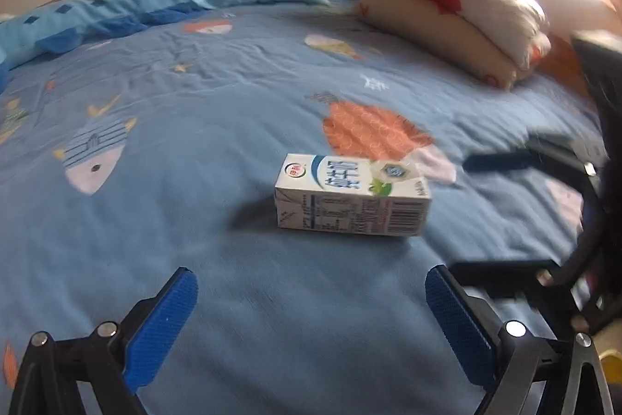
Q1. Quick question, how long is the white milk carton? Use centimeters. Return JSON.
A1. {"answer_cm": 11.0}

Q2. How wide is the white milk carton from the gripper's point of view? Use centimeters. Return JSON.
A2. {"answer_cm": 6.2}

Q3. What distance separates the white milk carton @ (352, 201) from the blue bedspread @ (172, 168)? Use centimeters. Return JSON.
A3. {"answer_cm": 17.0}

